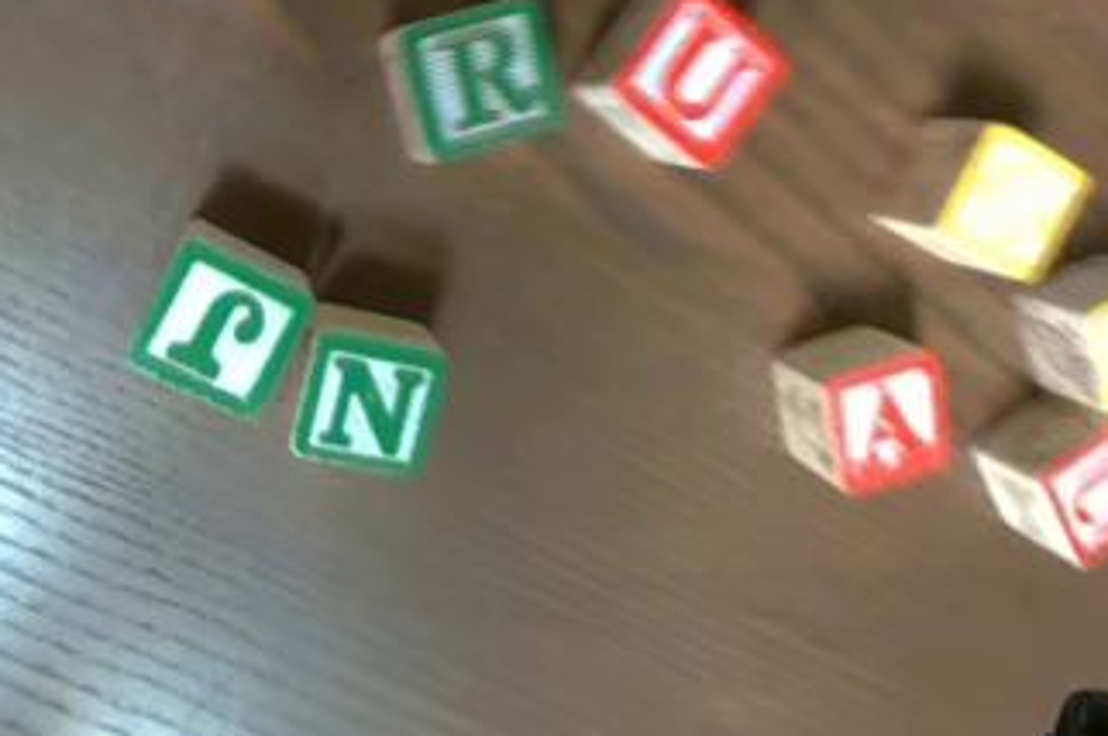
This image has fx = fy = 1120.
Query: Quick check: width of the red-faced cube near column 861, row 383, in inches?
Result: Approximately 1.6 in.
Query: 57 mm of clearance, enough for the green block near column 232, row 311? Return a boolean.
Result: True
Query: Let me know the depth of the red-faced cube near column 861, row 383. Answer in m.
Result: Approximately 0.269 m.
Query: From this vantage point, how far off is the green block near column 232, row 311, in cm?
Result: Approximately 23.2 cm.
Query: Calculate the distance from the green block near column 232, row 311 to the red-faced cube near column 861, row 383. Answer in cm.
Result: Approximately 14.8 cm.
